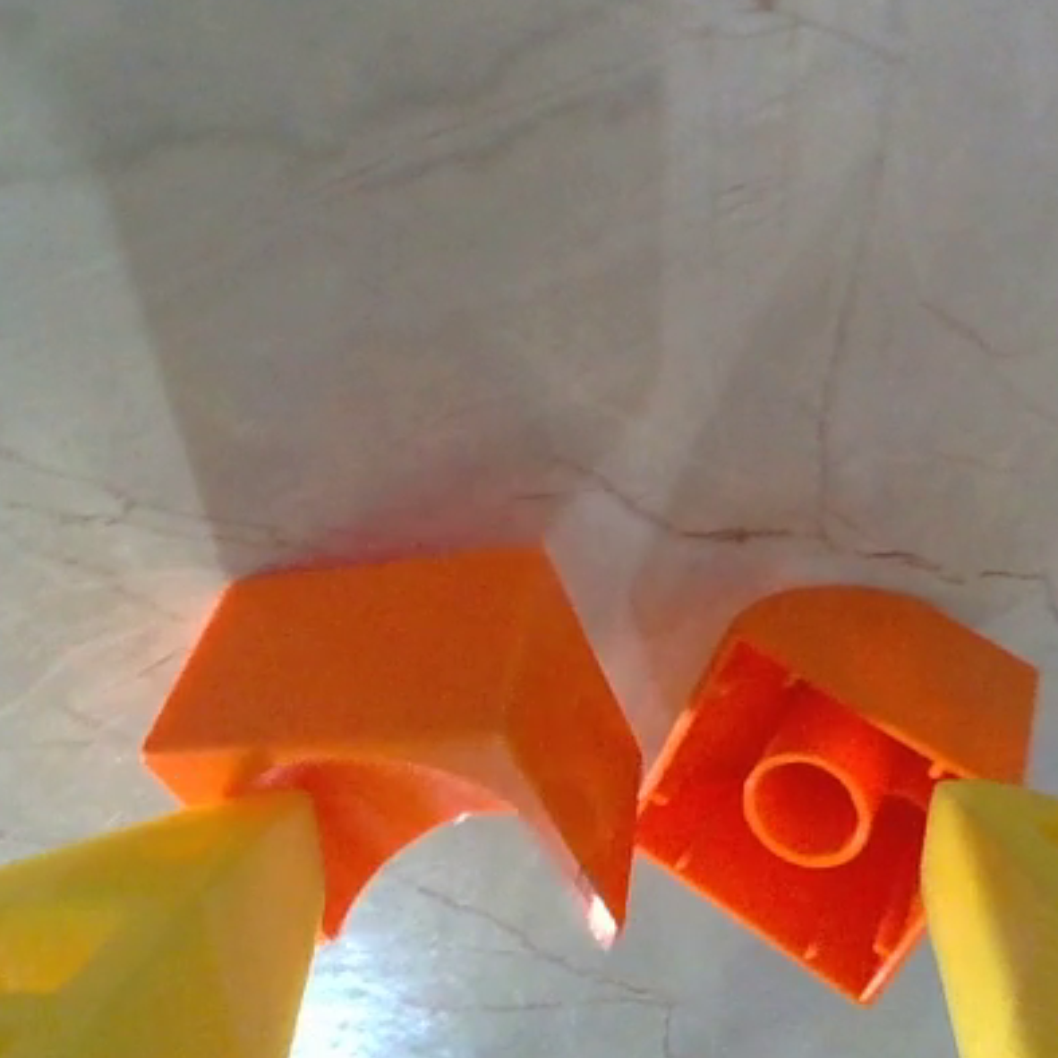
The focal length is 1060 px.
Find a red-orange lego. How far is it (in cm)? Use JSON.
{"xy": [414, 691], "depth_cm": 8.4}
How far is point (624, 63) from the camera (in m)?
0.083
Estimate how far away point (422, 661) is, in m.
0.087
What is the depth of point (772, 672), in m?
0.114
